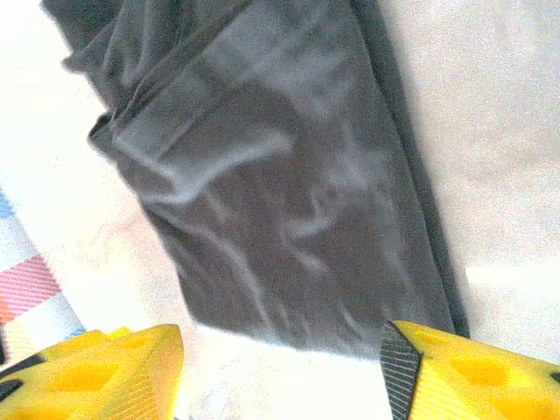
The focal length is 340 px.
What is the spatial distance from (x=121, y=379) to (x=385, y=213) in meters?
0.137

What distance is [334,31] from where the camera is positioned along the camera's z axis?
14.2cm

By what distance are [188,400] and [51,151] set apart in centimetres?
38.3

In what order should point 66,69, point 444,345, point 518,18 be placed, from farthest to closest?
point 66,69, point 518,18, point 444,345

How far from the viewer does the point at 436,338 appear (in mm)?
77

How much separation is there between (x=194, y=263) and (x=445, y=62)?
0.721ft

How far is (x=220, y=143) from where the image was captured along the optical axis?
0.190 meters

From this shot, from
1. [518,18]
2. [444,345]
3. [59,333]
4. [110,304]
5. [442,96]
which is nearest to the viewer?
[444,345]

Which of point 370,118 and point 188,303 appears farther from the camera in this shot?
point 188,303

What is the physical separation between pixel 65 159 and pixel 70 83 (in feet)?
0.357

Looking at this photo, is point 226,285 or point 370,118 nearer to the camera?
point 370,118

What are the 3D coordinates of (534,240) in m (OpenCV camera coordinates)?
(0.109, 0.012, 0.143)

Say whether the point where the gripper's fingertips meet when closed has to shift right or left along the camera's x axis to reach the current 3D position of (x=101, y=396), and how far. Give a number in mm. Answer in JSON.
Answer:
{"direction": "left", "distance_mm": 31}

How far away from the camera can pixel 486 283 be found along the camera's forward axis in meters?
0.163

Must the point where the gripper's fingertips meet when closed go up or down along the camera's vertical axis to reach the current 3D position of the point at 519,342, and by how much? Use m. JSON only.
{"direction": "down", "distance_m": 0.029}

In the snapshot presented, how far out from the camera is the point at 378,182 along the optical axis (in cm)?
16.4

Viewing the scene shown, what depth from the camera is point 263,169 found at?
0.632 ft

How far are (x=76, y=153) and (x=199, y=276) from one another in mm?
200

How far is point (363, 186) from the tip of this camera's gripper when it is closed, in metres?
0.098

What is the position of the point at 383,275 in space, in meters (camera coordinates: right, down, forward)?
(0.056, 0.033, 0.179)

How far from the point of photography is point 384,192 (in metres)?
0.165

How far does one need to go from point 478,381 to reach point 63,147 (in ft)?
1.367

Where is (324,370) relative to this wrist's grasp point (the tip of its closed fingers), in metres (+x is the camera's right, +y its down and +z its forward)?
(0.037, 0.091, 0.177)

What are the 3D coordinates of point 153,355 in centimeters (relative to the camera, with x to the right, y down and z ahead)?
(-2.7, 3.1, 7.4)

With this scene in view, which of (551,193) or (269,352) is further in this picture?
(269,352)

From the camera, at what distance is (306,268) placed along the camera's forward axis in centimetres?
20.6

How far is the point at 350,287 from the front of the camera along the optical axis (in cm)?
19.3
